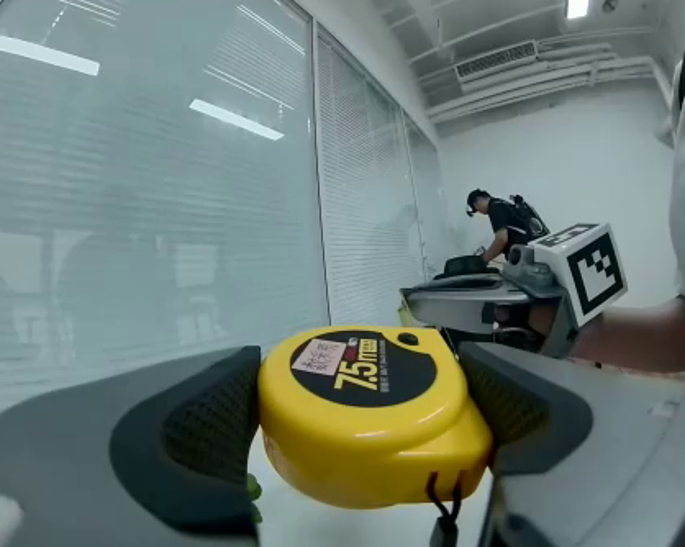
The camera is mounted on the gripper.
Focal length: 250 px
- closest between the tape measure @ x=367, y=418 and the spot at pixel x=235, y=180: The tape measure @ x=367, y=418
